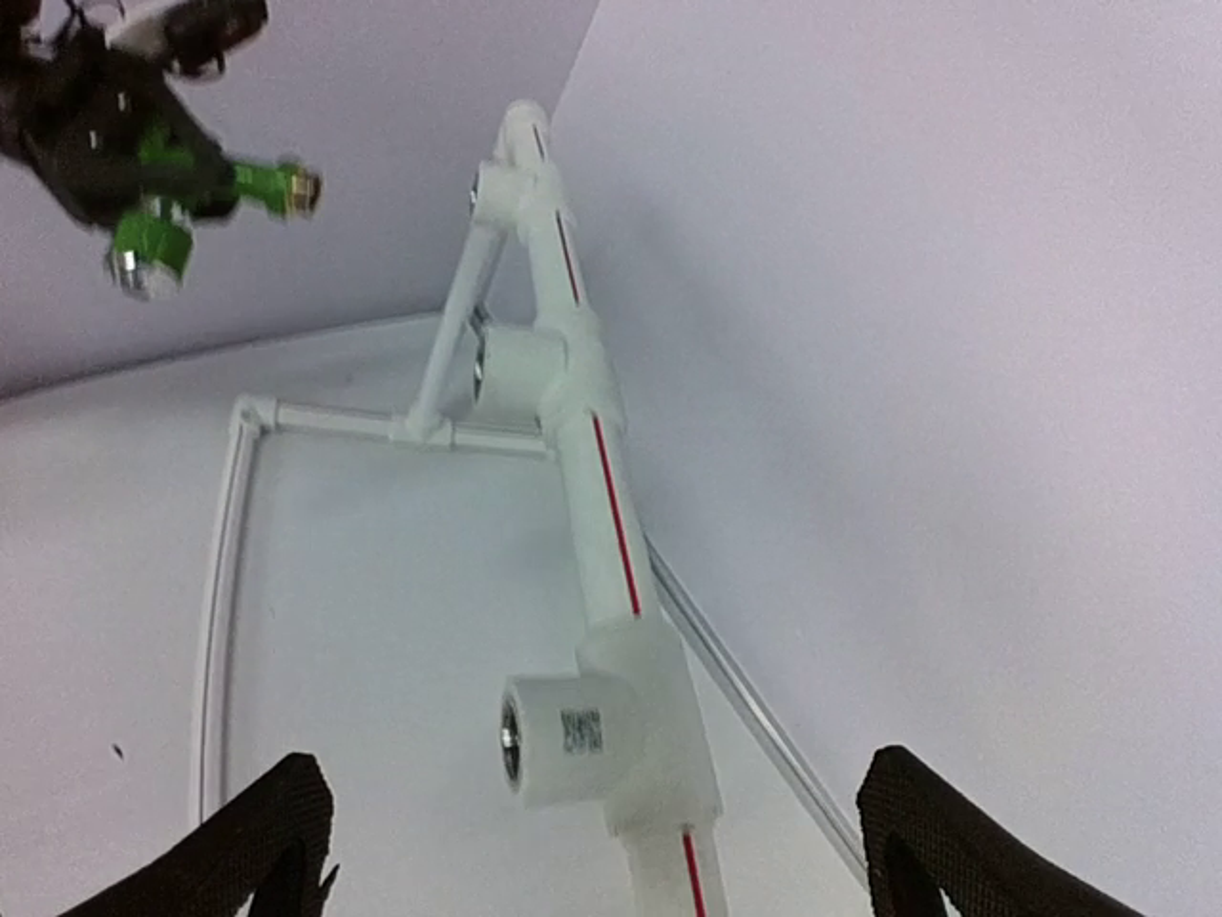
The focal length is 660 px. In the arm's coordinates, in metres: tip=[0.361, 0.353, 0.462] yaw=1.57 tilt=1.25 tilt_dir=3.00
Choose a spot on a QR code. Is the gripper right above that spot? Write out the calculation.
QR code: pixel (583, 725)
Spot straight below the gripper: (371, 910)
Offset right in the image ≈ 0.020 m
Offset up in the image ≈ 0.035 m
Image right, in the arm's axes = (cos(yaw), sin(yaw)) = (cos(1.57), sin(1.57)) = (0.001, 1.000)
Image up, in the arm's axes = (-sin(yaw), cos(yaw)) = (-1.000, 0.001)
Move = offset right × image right + offset up × image up = 0.020 × (0.001, 1.000) + 0.035 × (-1.000, 0.001) = (-0.035, 0.020) m
New position = tip + move = (0.361, 0.353) + (-0.035, 0.020) = (0.326, 0.373) m
Distance to move = √((-0.035)² + 0.020²) = 0.040 m
Lined up (within 0.02 m)? 0.040 ≥ 0.02, so no
